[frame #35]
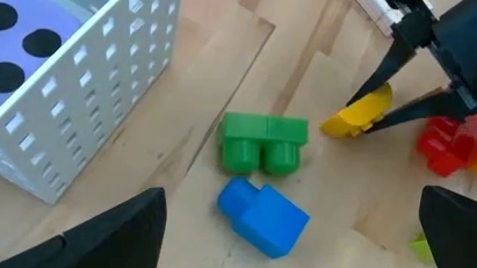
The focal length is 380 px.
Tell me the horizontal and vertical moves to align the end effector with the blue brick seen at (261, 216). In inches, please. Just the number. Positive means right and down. (-0.4, +3.1)
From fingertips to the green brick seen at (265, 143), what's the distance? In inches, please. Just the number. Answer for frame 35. 6.5
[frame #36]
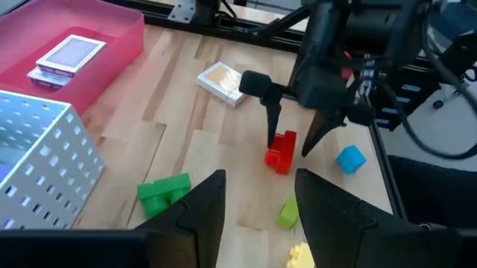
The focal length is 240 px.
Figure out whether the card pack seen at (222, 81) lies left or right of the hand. left
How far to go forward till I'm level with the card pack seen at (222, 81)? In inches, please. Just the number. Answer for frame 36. 14.1
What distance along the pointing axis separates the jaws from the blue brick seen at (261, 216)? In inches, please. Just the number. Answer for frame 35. 4.6
